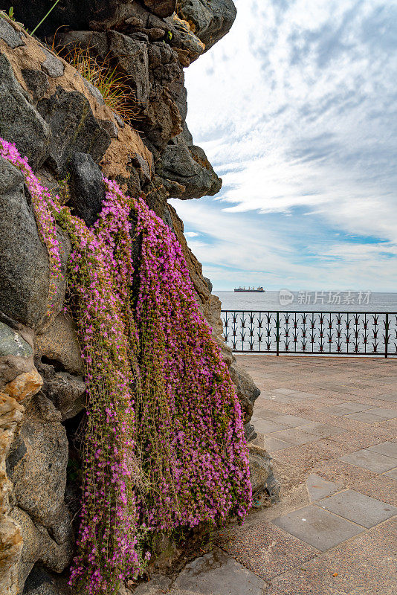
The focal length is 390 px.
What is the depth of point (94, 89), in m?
2.728
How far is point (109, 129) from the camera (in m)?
2.768
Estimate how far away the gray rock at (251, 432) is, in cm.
368.9
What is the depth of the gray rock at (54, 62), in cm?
233.8
